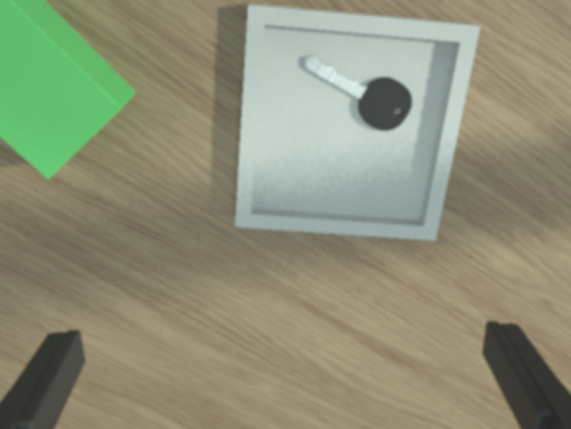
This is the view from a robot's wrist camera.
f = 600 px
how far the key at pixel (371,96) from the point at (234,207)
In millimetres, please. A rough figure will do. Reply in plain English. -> A string stretched from the key at pixel (371,96) to the point at (234,207) would measure 93 millimeters.
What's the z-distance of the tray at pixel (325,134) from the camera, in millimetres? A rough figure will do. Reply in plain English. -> The depth of the tray at pixel (325,134) is 307 millimeters.
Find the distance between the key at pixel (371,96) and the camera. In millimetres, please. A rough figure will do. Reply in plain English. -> Along the camera's viewing axis, the key at pixel (371,96) is 296 millimeters out.
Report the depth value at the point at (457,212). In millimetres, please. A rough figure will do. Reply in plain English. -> The point at (457,212) has a depth from the camera of 329 millimeters.
